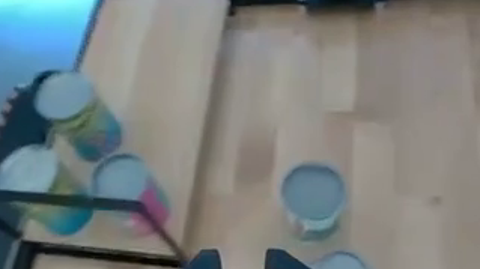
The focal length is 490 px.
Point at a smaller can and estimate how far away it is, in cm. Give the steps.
Pixel: (312, 188)
Opposite edges: (284, 209), (345, 191)
Size in pixels = √((345 − 284)² + (209 − 191)²) = 64 px
Real size ≈ 6.4 cm
Depth = focal length × real size / size in pixels = 490 × 6.4 / 64 = 49.0 cm
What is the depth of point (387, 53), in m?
0.645
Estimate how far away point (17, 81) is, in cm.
202.6
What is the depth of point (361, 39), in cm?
66.3
